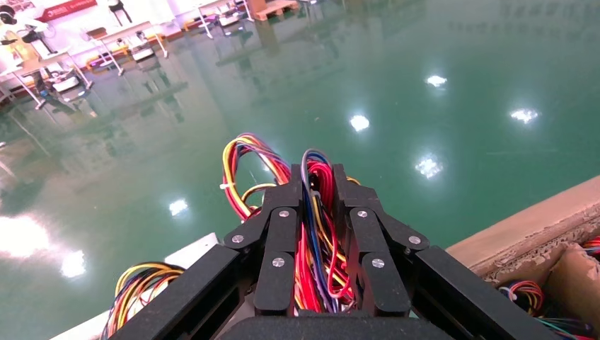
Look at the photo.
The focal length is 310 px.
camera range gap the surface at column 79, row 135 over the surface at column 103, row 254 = 159 centimetres
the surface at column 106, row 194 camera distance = 253 centimetres
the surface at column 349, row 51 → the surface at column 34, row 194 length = 341 centimetres
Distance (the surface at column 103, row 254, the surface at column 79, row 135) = 228 centimetres
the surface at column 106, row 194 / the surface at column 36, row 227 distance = 56 centimetres
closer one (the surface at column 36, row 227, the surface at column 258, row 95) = The surface at column 36, row 227
